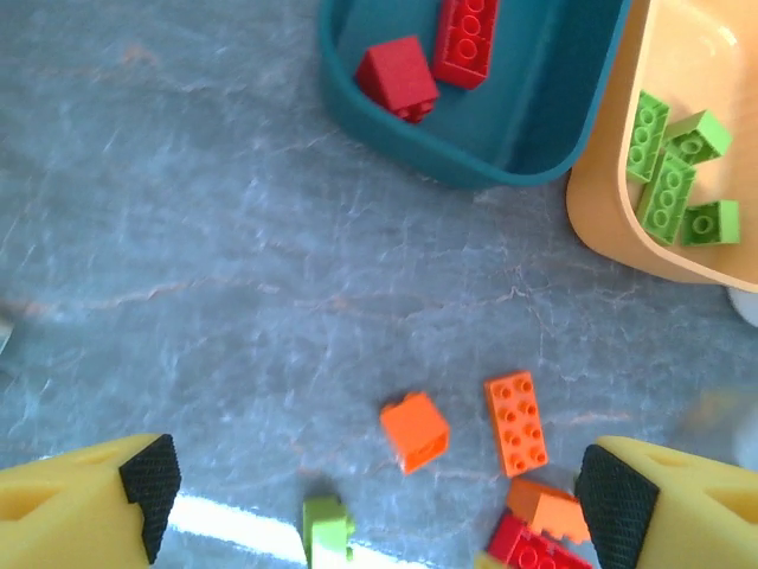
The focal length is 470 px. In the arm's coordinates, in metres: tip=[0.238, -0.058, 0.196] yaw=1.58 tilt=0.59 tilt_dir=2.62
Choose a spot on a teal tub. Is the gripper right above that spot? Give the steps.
Teal tub: at (474, 165)
Where the gripper would land: (279, 362)
Error right in the image ≈ 0.092 m
Error up in the image ≈ 0.103 m
Image right, in the arm's axes = (cos(yaw), sin(yaw)) = (cos(1.58), sin(1.58)) = (-0.009, 1.000)
Image up, in the arm's axes = (-sin(yaw), cos(yaw)) = (-1.000, -0.009)
Move = error right × image right + error up × image up = 0.092 × (-0.009, 1.000) + 0.103 × (-1.000, -0.009) = (-0.104, 0.091) m
Goal = tip + move = (0.238, -0.058) + (-0.104, 0.091) = (0.134, 0.033) m
Length of the move = √((-0.104)² + 0.091²) = 0.138 m
Lined up (within 0.02 m)? 0.138 ≥ 0.02, so no
